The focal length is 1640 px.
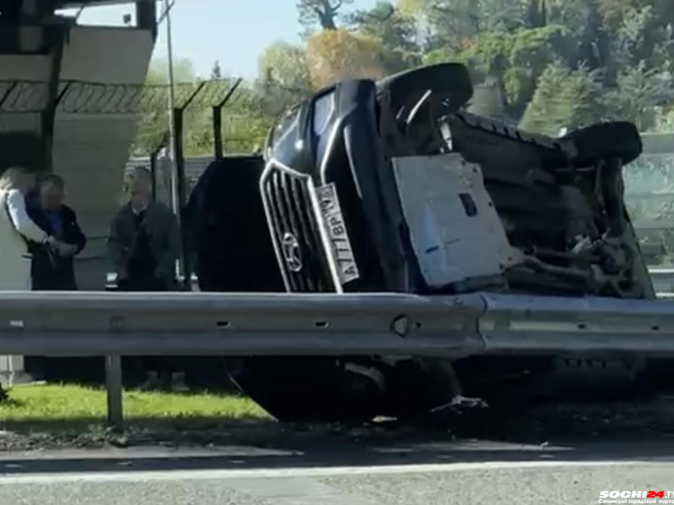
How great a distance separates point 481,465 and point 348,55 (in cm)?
4110

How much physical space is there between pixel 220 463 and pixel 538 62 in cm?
3964

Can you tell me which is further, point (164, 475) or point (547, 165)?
point (547, 165)

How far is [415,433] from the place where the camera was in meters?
9.14

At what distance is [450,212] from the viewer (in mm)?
8789

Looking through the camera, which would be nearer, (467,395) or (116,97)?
(467,395)

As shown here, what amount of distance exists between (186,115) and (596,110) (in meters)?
22.4

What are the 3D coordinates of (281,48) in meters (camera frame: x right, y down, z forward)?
(-1.96, -7.30, 58.66)

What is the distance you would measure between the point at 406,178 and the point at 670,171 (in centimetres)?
659

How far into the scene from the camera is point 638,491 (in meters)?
7.15

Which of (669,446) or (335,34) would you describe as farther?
(335,34)

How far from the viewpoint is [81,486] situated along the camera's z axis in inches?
285

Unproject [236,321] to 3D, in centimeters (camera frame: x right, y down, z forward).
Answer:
(-52, 36, 843)

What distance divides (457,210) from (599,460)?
1589 mm

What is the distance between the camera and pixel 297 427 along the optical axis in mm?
9219

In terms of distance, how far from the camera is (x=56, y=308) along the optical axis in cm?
830

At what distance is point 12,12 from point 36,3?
18.0 inches

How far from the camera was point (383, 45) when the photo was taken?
5494 cm

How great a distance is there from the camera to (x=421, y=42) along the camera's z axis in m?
59.6

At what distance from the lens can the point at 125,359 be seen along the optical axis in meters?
11.7

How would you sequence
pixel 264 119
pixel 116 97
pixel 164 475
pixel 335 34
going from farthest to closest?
pixel 335 34
pixel 264 119
pixel 116 97
pixel 164 475

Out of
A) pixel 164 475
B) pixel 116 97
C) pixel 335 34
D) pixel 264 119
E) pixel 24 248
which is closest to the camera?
pixel 164 475

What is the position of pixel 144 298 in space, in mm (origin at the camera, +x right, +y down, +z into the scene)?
(-985, 234, 8390)
